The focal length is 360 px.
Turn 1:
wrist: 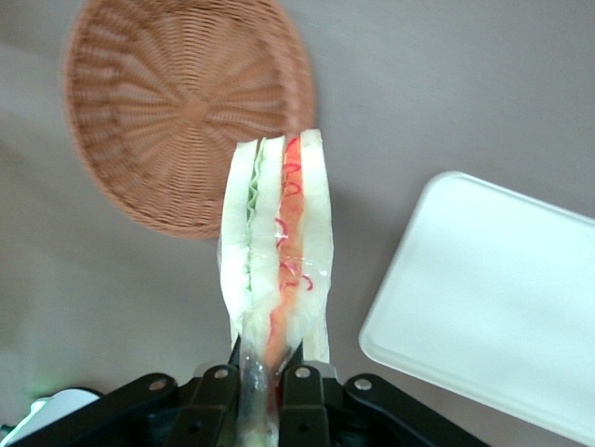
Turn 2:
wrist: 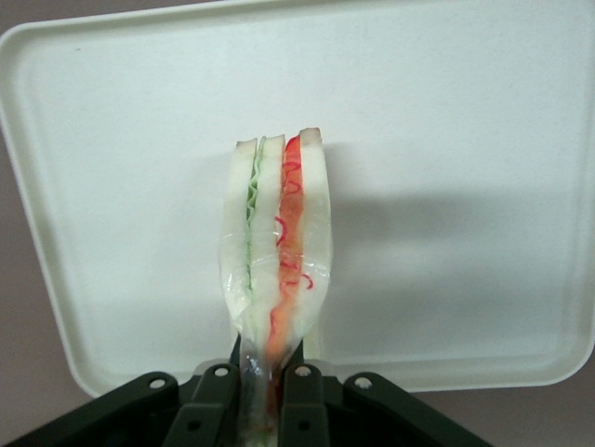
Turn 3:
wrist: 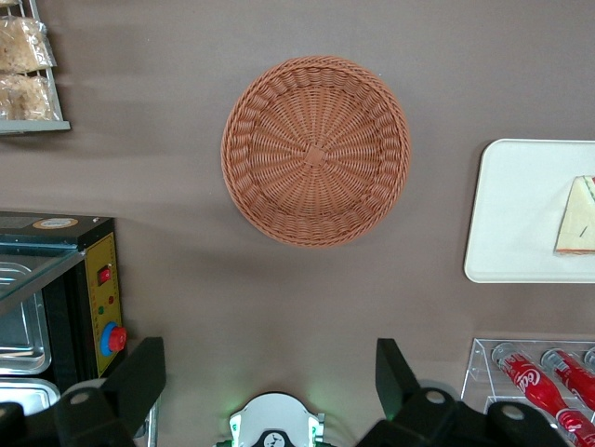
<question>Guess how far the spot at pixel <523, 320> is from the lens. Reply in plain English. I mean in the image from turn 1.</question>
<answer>The distance between the camera and the spot at pixel <523, 320> comes out to 0.441 meters.</answer>
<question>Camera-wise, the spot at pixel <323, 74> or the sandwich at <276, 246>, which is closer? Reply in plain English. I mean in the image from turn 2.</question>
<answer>Of the spot at pixel <323, 74> and the sandwich at <276, 246>, the one in front from the camera's view is the sandwich at <276, 246>.</answer>
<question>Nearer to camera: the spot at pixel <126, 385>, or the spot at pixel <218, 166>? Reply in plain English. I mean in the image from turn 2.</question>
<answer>Of the spot at pixel <218, 166> and the spot at pixel <126, 385>, the one nearer the lens is the spot at pixel <126, 385>.</answer>
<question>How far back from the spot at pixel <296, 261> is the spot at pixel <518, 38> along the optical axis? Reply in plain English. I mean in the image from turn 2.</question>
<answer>The difference in camera distance, the spot at pixel <518, 38> minus the spot at pixel <296, 261>, is 0.065 meters.</answer>
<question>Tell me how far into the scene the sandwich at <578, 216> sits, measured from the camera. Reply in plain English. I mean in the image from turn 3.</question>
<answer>Along the camera's viewing axis, the sandwich at <578, 216> is 0.650 meters out.</answer>
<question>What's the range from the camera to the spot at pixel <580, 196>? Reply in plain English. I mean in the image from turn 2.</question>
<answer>The spot at pixel <580, 196> sits 0.232 meters from the camera.</answer>
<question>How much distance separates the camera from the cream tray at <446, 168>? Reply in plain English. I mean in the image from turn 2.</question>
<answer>Relative to the camera, the cream tray at <446, 168> sits at a depth of 0.232 meters.</answer>
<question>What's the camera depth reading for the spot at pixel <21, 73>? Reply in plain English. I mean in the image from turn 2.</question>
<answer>The camera is separated from the spot at pixel <21, 73> by 0.227 meters.</answer>
